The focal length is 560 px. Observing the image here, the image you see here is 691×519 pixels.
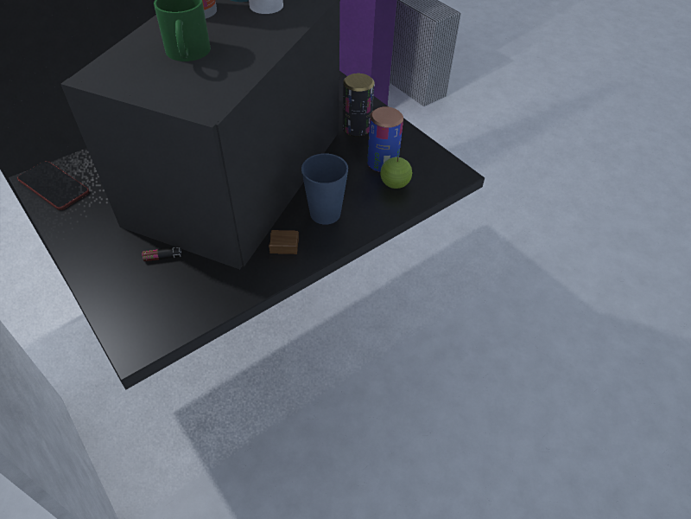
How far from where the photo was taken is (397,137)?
1.11m

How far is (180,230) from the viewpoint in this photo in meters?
0.98

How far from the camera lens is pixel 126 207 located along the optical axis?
3.279 ft

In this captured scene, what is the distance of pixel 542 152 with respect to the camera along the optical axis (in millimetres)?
2479

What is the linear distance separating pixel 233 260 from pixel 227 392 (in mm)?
835

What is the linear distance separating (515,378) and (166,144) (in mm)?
1329

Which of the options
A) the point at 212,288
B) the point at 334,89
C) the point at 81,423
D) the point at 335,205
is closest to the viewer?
the point at 212,288

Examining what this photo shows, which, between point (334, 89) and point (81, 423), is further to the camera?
point (81, 423)

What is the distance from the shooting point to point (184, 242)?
100.7 centimetres

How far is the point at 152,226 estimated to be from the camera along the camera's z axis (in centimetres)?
101.1

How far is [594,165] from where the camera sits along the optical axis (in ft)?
7.96

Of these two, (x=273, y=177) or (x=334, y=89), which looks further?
(x=334, y=89)

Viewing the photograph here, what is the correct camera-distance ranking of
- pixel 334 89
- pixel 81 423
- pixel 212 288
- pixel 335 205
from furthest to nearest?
pixel 81 423 → pixel 334 89 → pixel 335 205 → pixel 212 288

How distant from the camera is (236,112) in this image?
0.81 m

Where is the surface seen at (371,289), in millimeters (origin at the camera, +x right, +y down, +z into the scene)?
(93, 105, 1966)

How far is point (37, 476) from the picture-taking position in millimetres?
894

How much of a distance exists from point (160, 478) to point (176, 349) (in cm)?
82.0

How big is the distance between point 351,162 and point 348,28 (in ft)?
4.73

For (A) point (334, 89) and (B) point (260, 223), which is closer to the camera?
(B) point (260, 223)

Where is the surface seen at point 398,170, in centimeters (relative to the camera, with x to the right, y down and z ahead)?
(10.4, -17.4, 110.0)

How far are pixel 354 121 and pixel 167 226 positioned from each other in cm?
47.1

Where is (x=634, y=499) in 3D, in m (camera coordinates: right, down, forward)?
(0.783, 0.649, 1.516)

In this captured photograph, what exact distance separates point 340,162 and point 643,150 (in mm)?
2017
